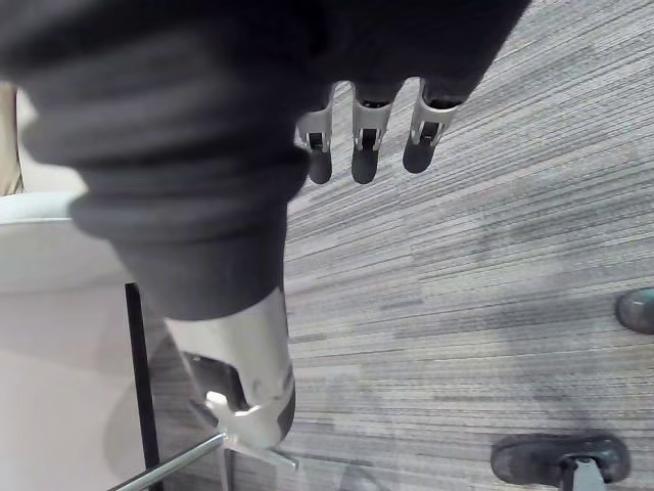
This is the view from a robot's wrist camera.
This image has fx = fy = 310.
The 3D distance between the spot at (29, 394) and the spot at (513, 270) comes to 1.349 m.
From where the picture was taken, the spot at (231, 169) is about 0.051 m away.
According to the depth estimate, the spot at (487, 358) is 0.533 m from the camera.
